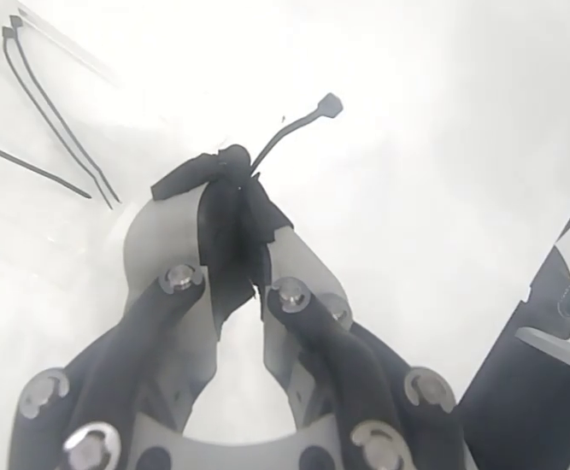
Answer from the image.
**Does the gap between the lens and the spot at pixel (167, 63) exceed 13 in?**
no

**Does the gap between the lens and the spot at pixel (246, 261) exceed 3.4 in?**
yes

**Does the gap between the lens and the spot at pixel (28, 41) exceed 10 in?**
no

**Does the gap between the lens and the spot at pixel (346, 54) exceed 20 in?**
no

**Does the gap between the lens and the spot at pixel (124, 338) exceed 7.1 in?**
no

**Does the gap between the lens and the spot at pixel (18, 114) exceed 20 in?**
no

